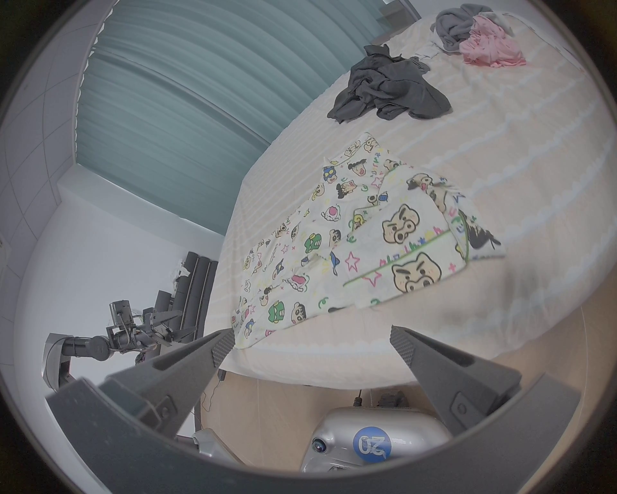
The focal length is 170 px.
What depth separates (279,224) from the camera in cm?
51.2

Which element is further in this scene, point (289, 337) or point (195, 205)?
point (195, 205)

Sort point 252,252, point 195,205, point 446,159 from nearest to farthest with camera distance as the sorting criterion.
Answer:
1. point 446,159
2. point 252,252
3. point 195,205

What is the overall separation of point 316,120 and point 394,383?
0.97m

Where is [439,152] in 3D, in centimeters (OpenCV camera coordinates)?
(21.8, -15.7, 21.0)

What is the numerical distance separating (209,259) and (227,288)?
1899 millimetres

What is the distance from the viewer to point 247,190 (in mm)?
1069

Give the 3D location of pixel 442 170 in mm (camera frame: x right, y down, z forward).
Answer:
(205, -116, 199)

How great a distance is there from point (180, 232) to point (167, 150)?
113.1 centimetres

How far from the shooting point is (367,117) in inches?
15.58

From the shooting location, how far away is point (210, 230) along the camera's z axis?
7.894ft

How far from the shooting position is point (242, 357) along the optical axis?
39.3 centimetres

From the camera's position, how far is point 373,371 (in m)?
0.18

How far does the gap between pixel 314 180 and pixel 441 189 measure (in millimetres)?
362

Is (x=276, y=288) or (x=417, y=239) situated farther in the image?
(x=276, y=288)

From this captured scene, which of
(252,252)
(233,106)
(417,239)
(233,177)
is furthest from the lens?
(233,177)

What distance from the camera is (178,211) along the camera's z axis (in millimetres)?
1997

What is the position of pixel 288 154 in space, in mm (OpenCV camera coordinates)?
(-100, -454, 757)

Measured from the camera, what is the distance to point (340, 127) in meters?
0.49

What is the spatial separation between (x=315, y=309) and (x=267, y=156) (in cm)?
117.8

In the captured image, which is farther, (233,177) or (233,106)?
(233,177)

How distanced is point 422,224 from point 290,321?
0.27 metres

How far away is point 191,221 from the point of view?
2.19 metres
